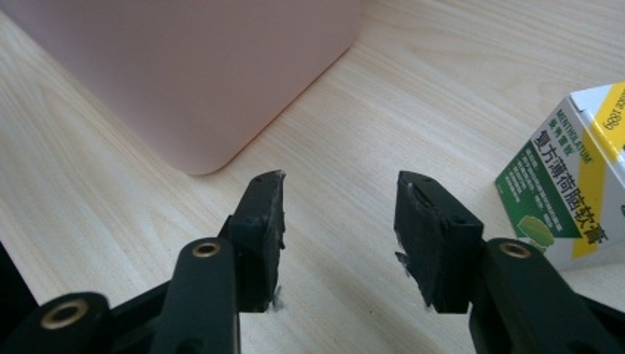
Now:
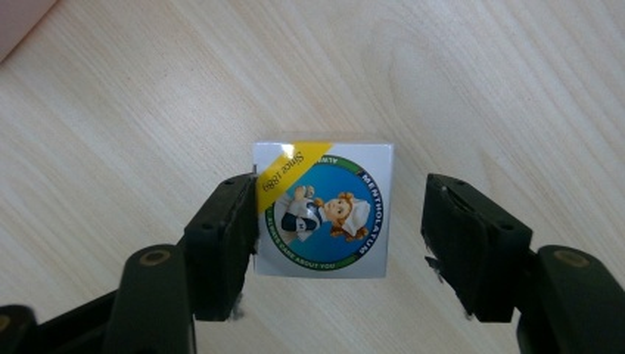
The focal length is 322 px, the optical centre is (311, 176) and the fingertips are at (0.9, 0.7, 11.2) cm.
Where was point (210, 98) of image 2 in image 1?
[414, 163]
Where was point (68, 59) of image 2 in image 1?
[280, 155]
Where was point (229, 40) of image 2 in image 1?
[419, 118]
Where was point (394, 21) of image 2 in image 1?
[553, 82]
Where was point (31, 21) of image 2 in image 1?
[254, 133]
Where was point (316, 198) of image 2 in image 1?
out of view
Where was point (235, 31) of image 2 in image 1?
[422, 112]
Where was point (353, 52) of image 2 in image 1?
[531, 108]
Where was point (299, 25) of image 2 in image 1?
[475, 99]
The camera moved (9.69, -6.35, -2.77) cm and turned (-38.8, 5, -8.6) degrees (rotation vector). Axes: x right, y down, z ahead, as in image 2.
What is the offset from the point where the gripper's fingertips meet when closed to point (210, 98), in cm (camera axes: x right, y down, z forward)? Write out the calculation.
Match in image 1: (414, 163)
Lens distortion: small
Corrected for the turn = (414, 163) rotated by (38.8, -5, 8.6) degrees = (429, -78)
Disparity in x = 429 - 210 = 219 px
Pixels from centre = 429 - 311 = 118 px
Depth = (focal length · move right - pixels from centre · move ahead) / disparity = (322 · 9.69 - 118 · (-2.77)) / 219 = (3120.18 - (-326.86)) / 219 = 3447.04 / 219 = 15.7 cm
Right of the camera = (x - centre x) · depth / focal length = (210 - 311) · 15.7 / 322 = -4.9 cm
Down from the camera = (y - centre y) · depth / focal length = (98 - 176) · 15.7 / 322 = -3.8 cm
From the fingertips = (right, down, depth) - fingertips = (-4.9, -3.8, 15.7) - (0.9, 0.7, 11.2) = (-5.8, -4.5, 4.5) cm
Is that point where the fingertips would close? no
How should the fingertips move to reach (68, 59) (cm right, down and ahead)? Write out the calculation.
Match in image 1: (280, 155)
Lens distortion: small
Corrected for the turn = (280, 155) rotated by (38.8, -5, 8.6) degrees = (260, -131)
Disparity in x = 260 - 68 = 192 px
Pixels from centre = 260 - 311 = -51 px
Depth = (focal length · move right - pixels from centre · move ahead) / disparity = (322 · 9.69 - (-51) · (-2.77)) / 192 = (3120.18 - 141.27) / 192 = 2978.91 / 192 = 15.5 cm
Right of the camera ≈ -11.9 cm
Down from the camera ≈ -5.7 cm
From the fingertips = (right, down, depth) - fingertips = (-11.9, -5.7, 15.5) - (0.9, 0.7, 11.2) = (-12.8, -6.4, 4.3) cm
Is that point where the fingertips would close? no
